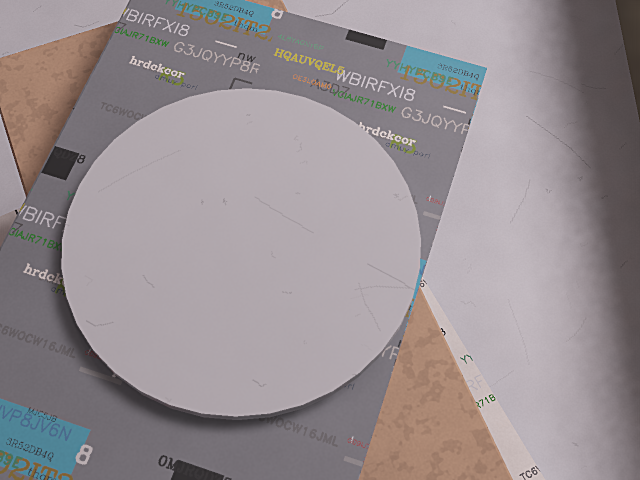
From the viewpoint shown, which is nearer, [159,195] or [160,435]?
[160,435]

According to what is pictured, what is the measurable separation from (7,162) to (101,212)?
7.01 inches

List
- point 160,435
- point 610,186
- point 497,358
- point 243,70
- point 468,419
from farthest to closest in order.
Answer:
point 610,186 > point 497,358 > point 243,70 > point 468,419 > point 160,435

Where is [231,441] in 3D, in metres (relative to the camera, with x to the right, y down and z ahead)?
(-0.023, 0.053, 0.248)

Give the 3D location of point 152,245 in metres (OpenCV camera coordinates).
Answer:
(-0.047, 0.002, 0.267)

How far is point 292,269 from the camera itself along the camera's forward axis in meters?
0.265

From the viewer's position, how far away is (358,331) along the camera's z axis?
0.257m

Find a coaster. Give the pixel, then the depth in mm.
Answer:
[241, 253], 266 mm

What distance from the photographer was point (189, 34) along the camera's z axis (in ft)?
0.992

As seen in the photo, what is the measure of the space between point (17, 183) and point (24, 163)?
128 millimetres

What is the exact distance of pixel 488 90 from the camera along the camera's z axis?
44.7cm

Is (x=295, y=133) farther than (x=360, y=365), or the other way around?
(x=295, y=133)

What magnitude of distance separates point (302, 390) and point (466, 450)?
0.052 metres

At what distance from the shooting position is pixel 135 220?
270 millimetres

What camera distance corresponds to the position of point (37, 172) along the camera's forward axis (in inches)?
11.87

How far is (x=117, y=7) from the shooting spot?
1.526ft

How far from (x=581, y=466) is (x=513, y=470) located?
34 millimetres

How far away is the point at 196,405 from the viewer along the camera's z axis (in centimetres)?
24.8
